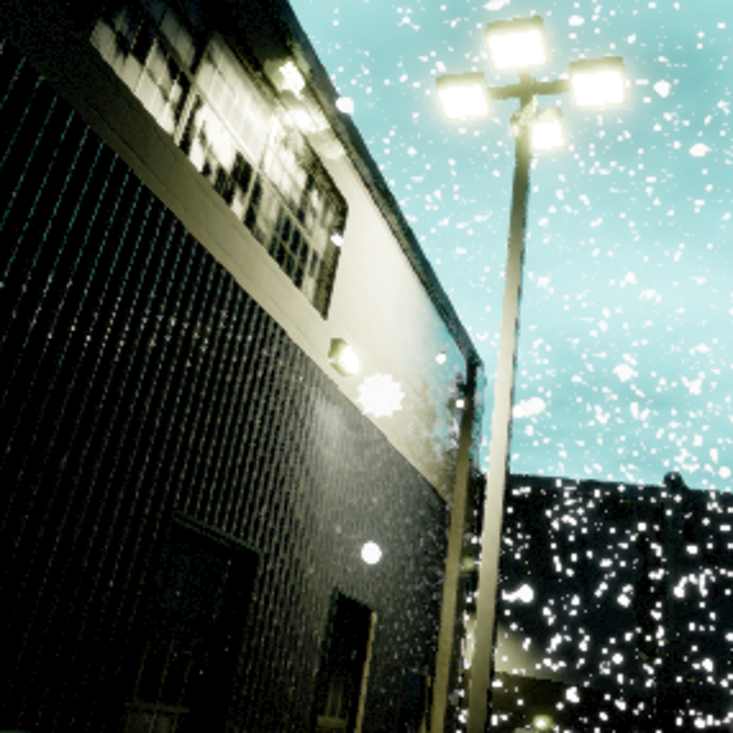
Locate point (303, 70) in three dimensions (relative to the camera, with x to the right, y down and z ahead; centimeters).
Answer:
(-66, -306, 807)

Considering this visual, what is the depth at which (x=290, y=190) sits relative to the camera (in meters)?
8.31

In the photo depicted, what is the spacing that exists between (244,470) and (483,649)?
9.59 ft

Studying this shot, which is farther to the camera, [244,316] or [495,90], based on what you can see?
[495,90]

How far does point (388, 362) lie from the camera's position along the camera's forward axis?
427 inches

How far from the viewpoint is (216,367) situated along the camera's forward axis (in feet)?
22.4

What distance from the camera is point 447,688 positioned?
13.1 meters

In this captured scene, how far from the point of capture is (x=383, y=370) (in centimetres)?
1067

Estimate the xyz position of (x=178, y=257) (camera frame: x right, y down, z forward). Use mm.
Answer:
(-1465, -856, 6216)

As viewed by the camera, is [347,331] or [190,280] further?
[347,331]

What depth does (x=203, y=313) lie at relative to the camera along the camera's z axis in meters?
6.61

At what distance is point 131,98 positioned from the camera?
5.55 meters

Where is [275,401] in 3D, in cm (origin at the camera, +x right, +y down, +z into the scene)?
(-88, 29, 787)

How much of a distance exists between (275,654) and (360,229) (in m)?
4.67

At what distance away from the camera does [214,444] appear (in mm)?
6867

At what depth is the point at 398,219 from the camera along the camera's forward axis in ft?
35.1

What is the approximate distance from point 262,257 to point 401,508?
5.09 metres

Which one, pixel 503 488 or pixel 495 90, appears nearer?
pixel 503 488

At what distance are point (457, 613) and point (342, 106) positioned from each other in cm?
905

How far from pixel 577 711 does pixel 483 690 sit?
4290 centimetres

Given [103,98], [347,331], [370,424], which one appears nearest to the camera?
[103,98]

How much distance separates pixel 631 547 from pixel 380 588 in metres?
41.8

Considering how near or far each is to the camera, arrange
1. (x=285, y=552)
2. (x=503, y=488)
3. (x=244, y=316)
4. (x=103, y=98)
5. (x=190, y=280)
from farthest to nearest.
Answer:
(x=503, y=488) → (x=285, y=552) → (x=244, y=316) → (x=190, y=280) → (x=103, y=98)
